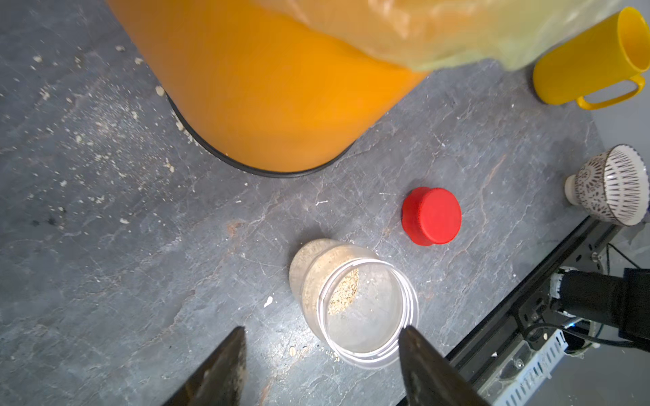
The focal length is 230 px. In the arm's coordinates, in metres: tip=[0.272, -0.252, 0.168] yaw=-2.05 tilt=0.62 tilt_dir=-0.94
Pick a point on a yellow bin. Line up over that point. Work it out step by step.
Yellow bin: at (276, 93)
Spot straight below the gripper: (278, 266)
Error right in the picture ≈ -0.021 m
Error up in the picture ≈ 0.096 m
Picture right, in the arm's axes = (cos(yaw), sin(yaw)) = (cos(-2.05), sin(-2.05)) = (-0.461, -0.887)
Picture up, in the arm's axes = (-sin(yaw), cos(yaw)) = (0.887, -0.461)
Move = error right × picture right + error up × picture up = -0.021 × (-0.461, -0.887) + 0.096 × (0.887, -0.461) = (0.095, -0.026) m
Goal = tip + move = (0.272, -0.252) + (0.095, -0.026) = (0.367, -0.278) m
Length of the move = √(0.095² + (-0.026)²) = 0.098 m
Lined up to begin with (within 0.02 m)? 0.098 ≥ 0.02, so no
